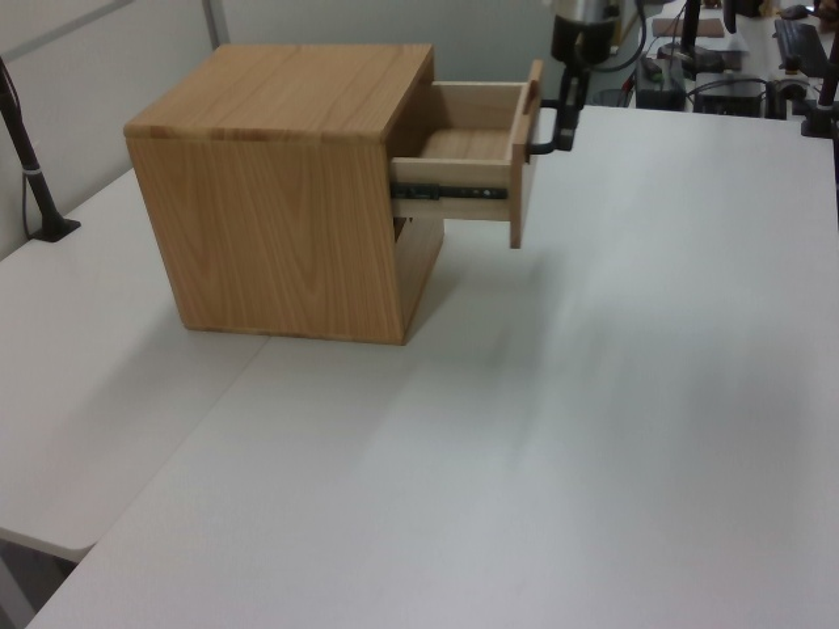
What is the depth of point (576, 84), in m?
1.007
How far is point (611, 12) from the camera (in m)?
0.948
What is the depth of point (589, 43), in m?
0.977
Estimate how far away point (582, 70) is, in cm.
99.9
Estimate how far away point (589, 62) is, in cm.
99.2
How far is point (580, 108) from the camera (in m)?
1.048
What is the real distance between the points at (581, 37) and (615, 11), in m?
0.051
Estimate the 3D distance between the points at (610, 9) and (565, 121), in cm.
15.1
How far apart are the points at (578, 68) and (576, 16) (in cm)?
6.6
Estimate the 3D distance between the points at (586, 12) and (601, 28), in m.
0.038
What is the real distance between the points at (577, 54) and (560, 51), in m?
0.023
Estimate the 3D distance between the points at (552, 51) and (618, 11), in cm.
9.2
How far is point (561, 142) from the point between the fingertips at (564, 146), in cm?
1.9
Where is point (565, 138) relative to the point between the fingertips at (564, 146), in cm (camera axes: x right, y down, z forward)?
-0.2, -0.6, -2.3
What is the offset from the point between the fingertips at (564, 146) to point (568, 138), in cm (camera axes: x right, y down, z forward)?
0.1, -0.6, -2.4
